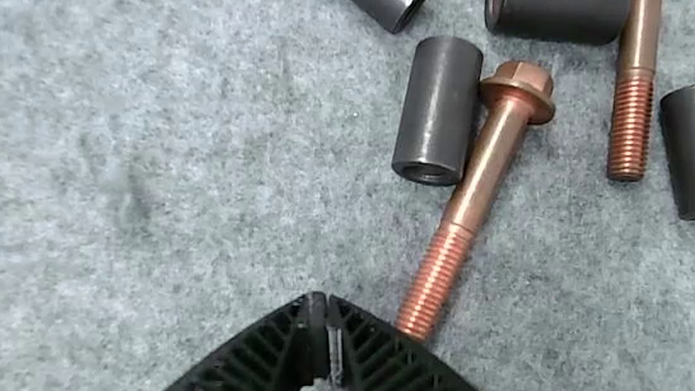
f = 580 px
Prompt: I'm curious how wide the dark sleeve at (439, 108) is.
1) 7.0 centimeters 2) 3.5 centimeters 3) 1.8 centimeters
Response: 3) 1.8 centimeters

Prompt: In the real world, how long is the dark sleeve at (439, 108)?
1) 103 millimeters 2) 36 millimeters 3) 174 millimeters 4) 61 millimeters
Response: 2) 36 millimeters

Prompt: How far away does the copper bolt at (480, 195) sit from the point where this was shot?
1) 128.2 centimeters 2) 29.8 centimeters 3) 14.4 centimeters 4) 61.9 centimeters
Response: 3) 14.4 centimeters

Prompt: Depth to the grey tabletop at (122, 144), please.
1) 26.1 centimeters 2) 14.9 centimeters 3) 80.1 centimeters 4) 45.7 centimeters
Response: 2) 14.9 centimeters

